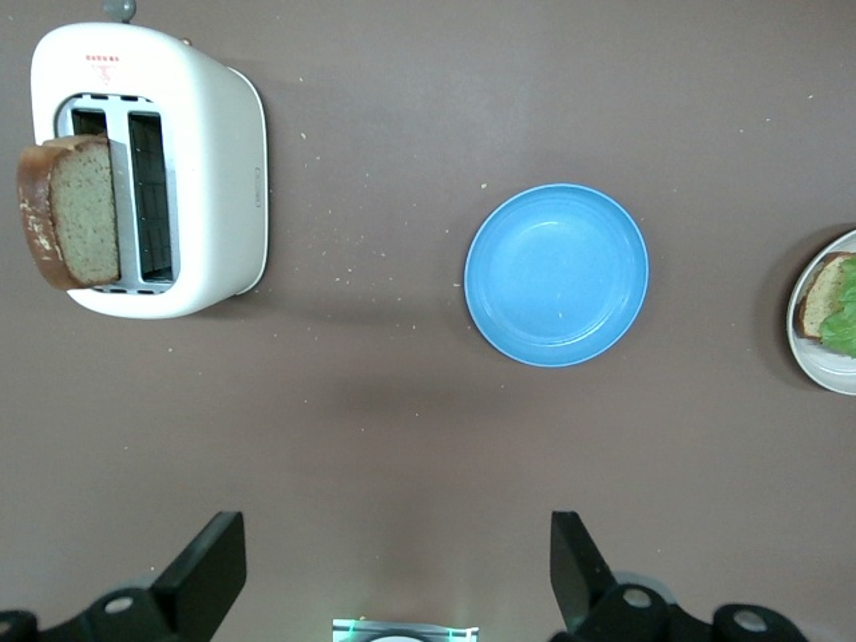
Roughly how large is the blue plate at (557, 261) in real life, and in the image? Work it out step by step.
Physical size ≈ 19.8 cm
Edge pixels: (464, 274), (648, 274)
Size in the image = 648 − 464 = 184 px
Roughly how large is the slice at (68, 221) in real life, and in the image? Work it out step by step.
Physical size ≈ 10.1 cm
Edge pixels: (61, 138), (74, 287)
Size in the image = √((74 − 61)² + (287 − 138)²) = 150 px
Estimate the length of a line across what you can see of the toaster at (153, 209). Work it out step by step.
Physical size ≈ 21.8 cm
Edge pixels: (144, 26), (159, 318)
Size in the image = √((159 − 144)² + (318 − 26)²) = 292 px
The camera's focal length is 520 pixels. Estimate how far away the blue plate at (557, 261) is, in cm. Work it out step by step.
Depth = focal length × physical size / size in the image = 520 × 19.8 / 184 = 56.0 cm
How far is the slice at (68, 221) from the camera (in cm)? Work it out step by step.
Depth = focal length × physical size / size in the image = 520 × 10.1 / 150 = 35.0 cm
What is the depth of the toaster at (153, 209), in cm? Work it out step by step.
Depth = focal length × physical size / size in the image = 520 × 21.8 / 292 = 38.8 cm
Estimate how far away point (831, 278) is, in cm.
55.5
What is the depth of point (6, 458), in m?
0.631
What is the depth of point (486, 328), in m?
0.571
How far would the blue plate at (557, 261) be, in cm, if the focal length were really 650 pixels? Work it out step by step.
Depth = focal length × physical size / size in the image = 650 × 19.8 / 184 = 69.9 cm
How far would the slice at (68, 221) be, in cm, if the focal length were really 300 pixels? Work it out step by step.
Depth = focal length × physical size / size in the image = 300 × 10.1 / 150 = 20.2 cm
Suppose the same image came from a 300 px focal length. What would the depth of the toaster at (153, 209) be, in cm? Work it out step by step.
Depth = focal length × physical size / size in the image = 300 × 21.8 / 292 = 22.4 cm
